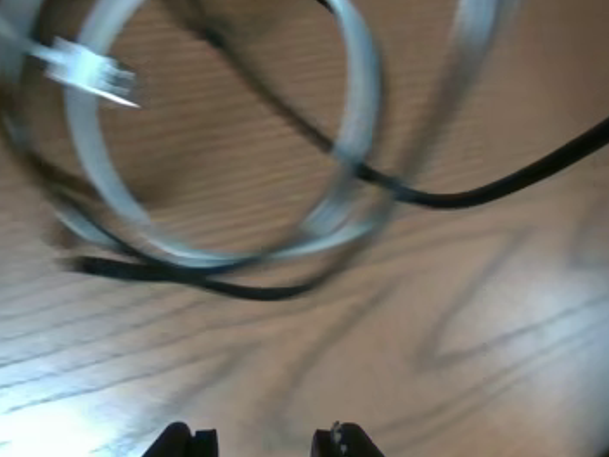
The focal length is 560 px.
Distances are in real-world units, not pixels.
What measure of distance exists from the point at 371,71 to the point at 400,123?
3.0 cm

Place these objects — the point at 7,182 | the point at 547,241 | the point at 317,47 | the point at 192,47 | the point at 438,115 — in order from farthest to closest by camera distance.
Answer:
the point at 547,241 → the point at 438,115 → the point at 317,47 → the point at 192,47 → the point at 7,182

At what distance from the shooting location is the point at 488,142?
318mm

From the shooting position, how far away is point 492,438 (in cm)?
33.6

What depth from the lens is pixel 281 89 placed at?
239 mm

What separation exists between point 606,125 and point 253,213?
273mm

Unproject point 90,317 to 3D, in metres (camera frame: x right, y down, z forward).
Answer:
(-0.078, 0.032, 0.197)

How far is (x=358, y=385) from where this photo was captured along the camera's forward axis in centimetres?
27.3

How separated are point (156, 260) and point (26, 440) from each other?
0.256ft

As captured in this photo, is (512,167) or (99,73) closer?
(99,73)

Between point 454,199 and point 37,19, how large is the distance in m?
0.214

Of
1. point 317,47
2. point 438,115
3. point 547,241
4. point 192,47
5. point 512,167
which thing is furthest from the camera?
point 547,241

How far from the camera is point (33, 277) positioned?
0.609ft

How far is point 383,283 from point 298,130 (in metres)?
0.087

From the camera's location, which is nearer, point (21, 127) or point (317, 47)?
point (21, 127)

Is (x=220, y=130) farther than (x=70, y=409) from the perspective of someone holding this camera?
Yes

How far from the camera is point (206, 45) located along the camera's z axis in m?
0.219

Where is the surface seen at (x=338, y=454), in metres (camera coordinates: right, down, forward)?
(0.005, 0.034, 0.085)

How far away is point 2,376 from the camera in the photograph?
0.593 ft

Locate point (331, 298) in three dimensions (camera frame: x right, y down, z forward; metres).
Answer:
(0.012, 0.033, 0.260)

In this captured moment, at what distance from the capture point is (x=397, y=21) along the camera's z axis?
0.901ft

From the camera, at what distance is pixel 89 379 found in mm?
198

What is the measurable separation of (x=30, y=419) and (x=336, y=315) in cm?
13.7
